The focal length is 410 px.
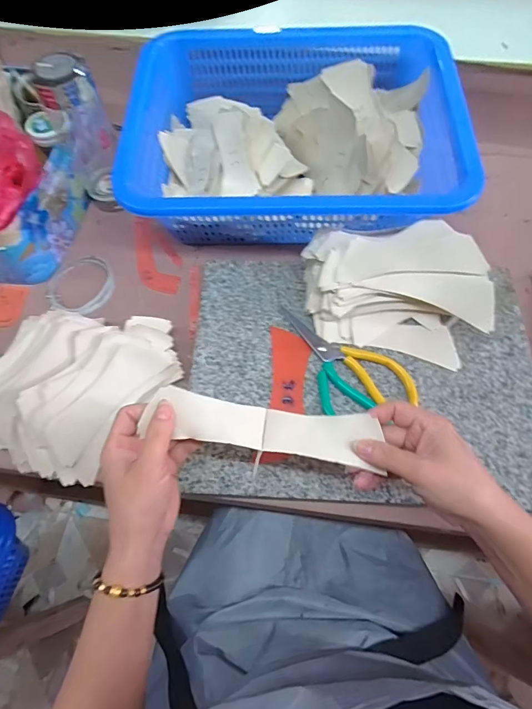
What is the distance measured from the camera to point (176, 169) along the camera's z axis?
59.8 centimetres

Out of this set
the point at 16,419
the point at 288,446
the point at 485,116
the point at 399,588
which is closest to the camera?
the point at 288,446

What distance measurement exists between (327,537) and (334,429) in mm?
264

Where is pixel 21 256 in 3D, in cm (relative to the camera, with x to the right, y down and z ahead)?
(-31.1, -12.6, 52.3)

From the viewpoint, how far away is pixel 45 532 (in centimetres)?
105.9

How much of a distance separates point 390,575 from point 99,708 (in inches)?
14.02

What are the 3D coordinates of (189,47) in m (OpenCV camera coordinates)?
(-0.114, -0.455, 0.609)

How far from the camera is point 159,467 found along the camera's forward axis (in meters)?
0.33

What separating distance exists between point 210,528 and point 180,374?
0.708 ft

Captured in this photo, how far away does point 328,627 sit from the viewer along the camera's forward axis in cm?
43.6

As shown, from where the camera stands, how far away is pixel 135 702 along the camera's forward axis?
312 millimetres

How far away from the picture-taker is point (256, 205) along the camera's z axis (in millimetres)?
501

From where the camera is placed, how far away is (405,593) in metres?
0.49

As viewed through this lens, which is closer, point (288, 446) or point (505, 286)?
point (288, 446)

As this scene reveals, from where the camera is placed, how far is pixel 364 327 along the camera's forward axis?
19.42 inches

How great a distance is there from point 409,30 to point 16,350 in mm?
682

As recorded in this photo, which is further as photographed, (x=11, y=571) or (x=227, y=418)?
(x=11, y=571)

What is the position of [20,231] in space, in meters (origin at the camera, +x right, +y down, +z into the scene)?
(-0.300, -0.151, 0.502)

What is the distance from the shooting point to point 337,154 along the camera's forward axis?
0.58 metres

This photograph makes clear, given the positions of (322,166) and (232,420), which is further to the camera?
(322,166)

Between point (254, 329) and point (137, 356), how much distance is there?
5.64 inches

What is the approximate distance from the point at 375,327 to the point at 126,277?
34.3 centimetres

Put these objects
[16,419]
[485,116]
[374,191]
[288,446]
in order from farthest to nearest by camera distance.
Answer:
1. [485,116]
2. [374,191]
3. [16,419]
4. [288,446]
